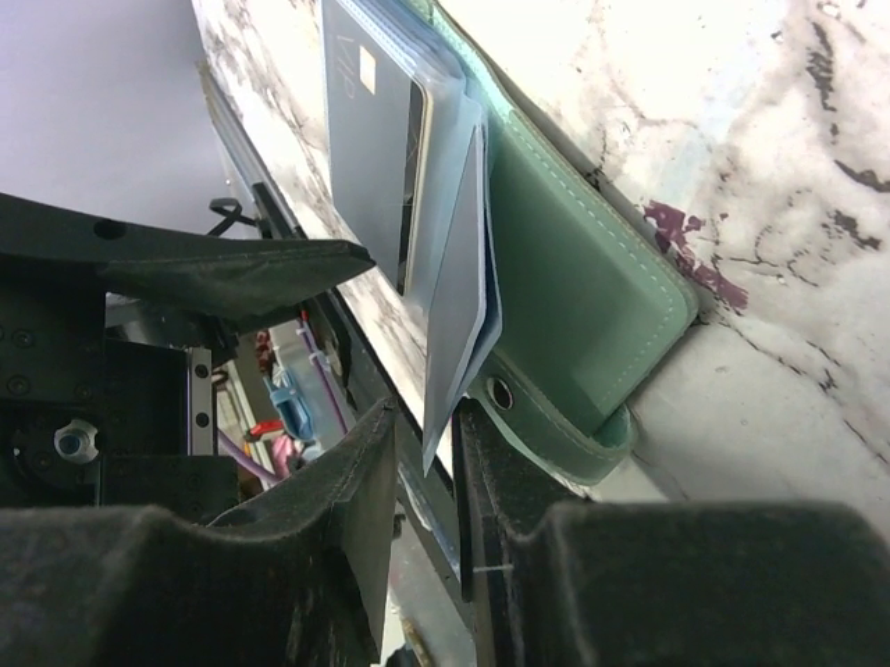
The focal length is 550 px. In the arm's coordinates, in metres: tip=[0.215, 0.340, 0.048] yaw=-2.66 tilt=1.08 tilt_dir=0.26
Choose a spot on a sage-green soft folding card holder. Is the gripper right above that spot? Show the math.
Sage-green soft folding card holder: at (598, 306)
Where the gripper would land: (481, 386)
Gap right in the image ≈ 0.027 m
Gap up in the image ≈ 0.040 m
Image right, in the arm's axes = (cos(yaw), sin(yaw)) = (cos(-2.66), sin(-2.66)) = (-0.886, -0.463)
Image up, in the arm's axes = (-sin(yaw), cos(yaw)) = (0.463, -0.886)
Move = gap right × image right + gap up × image up = 0.027 × (-0.886, -0.463) + 0.040 × (0.463, -0.886) = (-0.005, -0.048) m
Target = tip + move = (0.215, 0.340) + (-0.005, -0.048) = (0.210, 0.292) m
Length of the move = √((-0.005)² + (-0.048)²) = 0.048 m
Lined up (within 0.02 m)? 0.048 ≥ 0.02, so no
